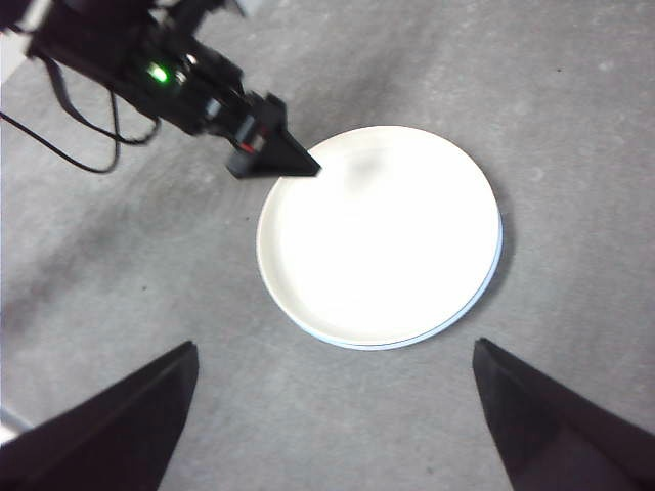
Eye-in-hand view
Left or right of the claw is the white plate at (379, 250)?
right
What's the depth of the white plate in this frame, in m? Leave out the unit.
0.406
